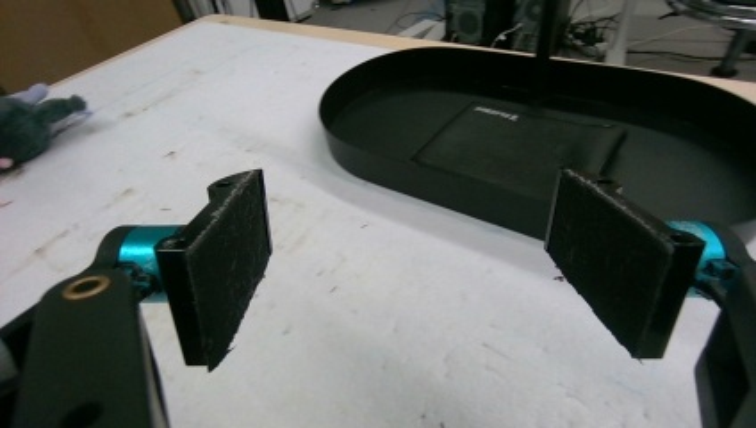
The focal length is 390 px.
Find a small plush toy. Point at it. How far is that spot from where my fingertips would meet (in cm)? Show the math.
Where the fingertips would meet: pixel (407, 243), depth ≈ 11.2 cm
Small plush toy: pixel (34, 120), depth ≈ 35.1 cm
Forward = object depth - fingertip depth = 35.1 - 11.2 = 23.9 cm
Right of the fingertips ≈ -32.1 cm
Down from the fingertips ≈ -9.5 cm
Total distance = √(forward² + right² + down²) = √(23.9² + (-32.1)² + (-9.5)²) = 41.1 cm
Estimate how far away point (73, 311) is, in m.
0.06
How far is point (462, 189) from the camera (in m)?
0.23
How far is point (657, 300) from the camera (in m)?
0.07
